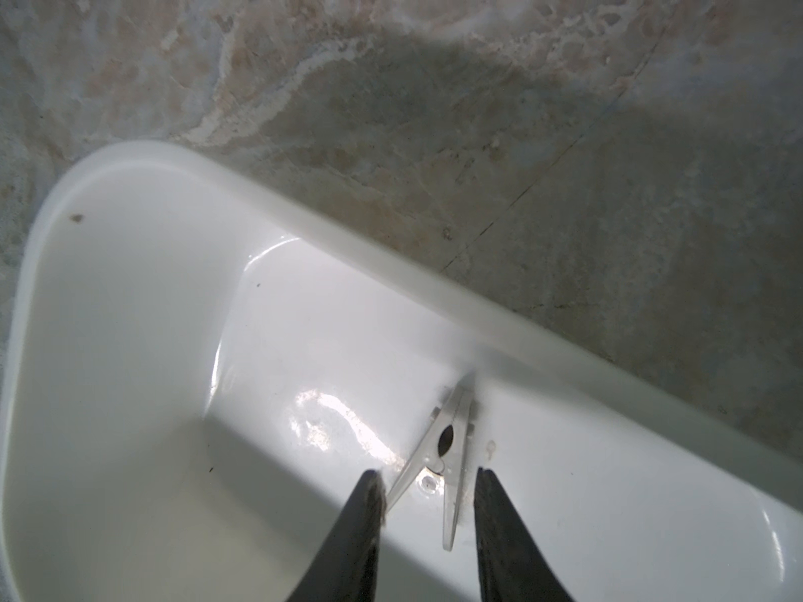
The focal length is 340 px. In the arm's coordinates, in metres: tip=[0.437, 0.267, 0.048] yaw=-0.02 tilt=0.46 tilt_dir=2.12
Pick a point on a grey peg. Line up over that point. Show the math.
Grey peg: pixel (443, 443)
Where the gripper would land: (443, 437)
Error right in the image: about 0.000 m
Error up in the image: about -0.003 m
Image right, in the arm's axes = (cos(yaw), sin(yaw)) = (cos(-0.02), sin(-0.02)) = (1.000, -0.020)
Image up, in the arm's axes = (-sin(yaw), cos(yaw)) = (0.020, 1.000)
Move = error right * image right + error up * image up = 0.000 * (1.000, -0.020) + (-0.003) * (0.020, 1.000) = (0.000, -0.003) m
New position = tip + move = (0.437, 0.267) + (0.000, -0.003) = (0.437, 0.264) m
Length of the move = sqrt(0.000^2 + (-0.003)^2) = 0.003 m
Lined up before the move (within 0.02 m)? 0.003 < 0.02, so yes
